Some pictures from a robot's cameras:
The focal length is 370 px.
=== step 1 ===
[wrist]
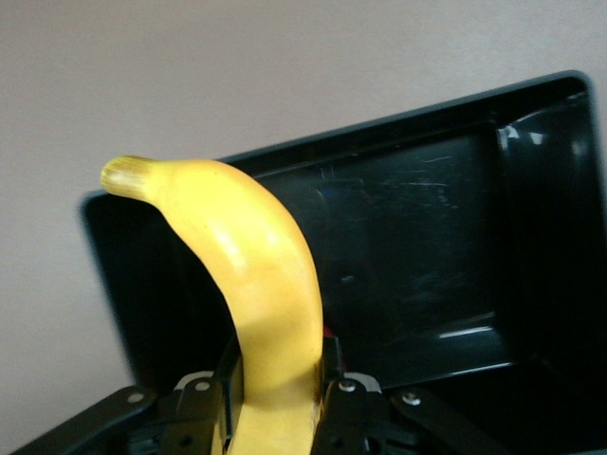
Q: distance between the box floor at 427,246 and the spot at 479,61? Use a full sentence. The spot at 479,61 lies at a distance from the box floor at 427,246 of about 15.8 cm.
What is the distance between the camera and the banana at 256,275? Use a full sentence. The camera is separated from the banana at 256,275 by 13.5 cm.
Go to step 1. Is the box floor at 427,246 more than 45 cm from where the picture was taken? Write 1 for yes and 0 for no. 0
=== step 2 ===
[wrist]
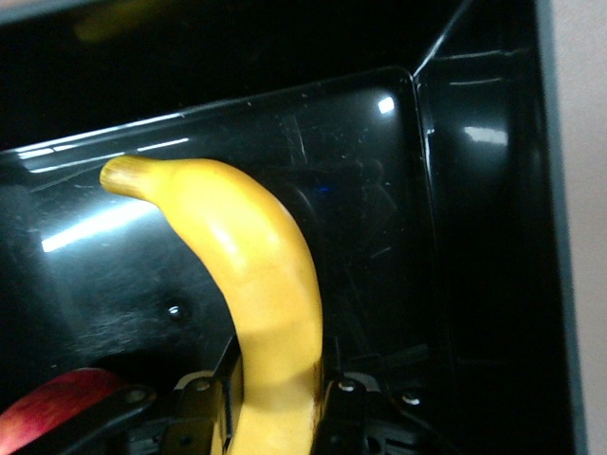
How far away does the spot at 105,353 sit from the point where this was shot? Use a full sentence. The image puts the spot at 105,353 at a depth of 21.8 cm.
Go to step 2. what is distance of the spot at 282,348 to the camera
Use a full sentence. As far as I can tell, the spot at 282,348 is 13.9 cm from the camera.
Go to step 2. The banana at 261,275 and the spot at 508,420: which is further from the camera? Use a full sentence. Comparing the spot at 508,420 and the banana at 261,275, the more distant object is the spot at 508,420.
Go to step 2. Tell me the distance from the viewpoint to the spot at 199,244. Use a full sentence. The image puts the spot at 199,244 at a depth of 14.0 cm.
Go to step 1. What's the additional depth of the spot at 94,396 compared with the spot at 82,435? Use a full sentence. The spot at 94,396 is more remote from the camera than the spot at 82,435 by 27.9 cm.
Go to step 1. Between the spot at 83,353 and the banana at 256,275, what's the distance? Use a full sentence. The distance separating the spot at 83,353 and the banana at 256,275 is roughly 32.5 cm.
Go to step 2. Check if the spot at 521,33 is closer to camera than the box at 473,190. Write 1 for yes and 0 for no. 1
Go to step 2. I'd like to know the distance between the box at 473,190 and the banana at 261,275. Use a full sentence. The segment joining the box at 473,190 and the banana at 261,275 has a length of 9.1 cm.
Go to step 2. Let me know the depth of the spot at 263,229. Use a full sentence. The depth at the spot at 263,229 is 13.7 cm.
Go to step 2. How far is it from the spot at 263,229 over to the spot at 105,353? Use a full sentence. Taking depth into account, the spot at 263,229 and the spot at 105,353 are 15.1 cm apart.
